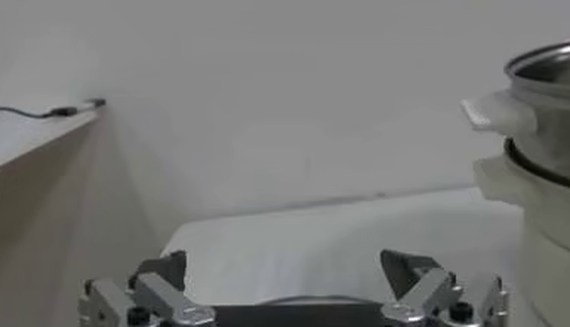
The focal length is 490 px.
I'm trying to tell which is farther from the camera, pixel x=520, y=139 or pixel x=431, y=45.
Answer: pixel x=431, y=45
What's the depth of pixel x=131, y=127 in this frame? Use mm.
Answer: approx. 747 millimetres
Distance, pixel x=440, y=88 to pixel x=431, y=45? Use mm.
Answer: approx. 63 millimetres
